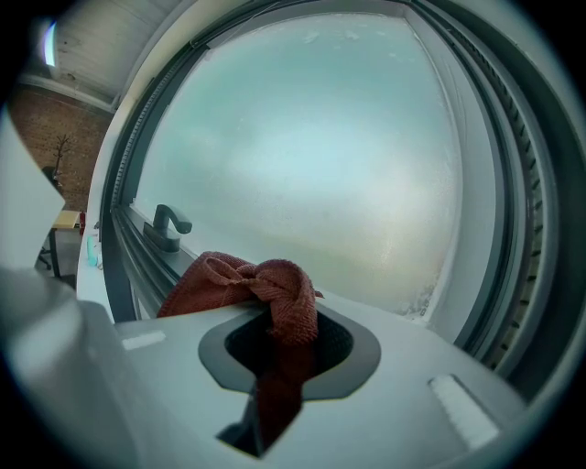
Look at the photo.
> What's the 3D distance the cloth near (x=265, y=283) to the spot at (x=233, y=173)?
Approximately 14.8 centimetres.
> What's farther from the viewpoint: the cloth near (x=265, y=283) or the spot at (x=233, y=173)?
The spot at (x=233, y=173).
> Depth to the spot at (x=243, y=321), please.
Approximately 6.1 centimetres.
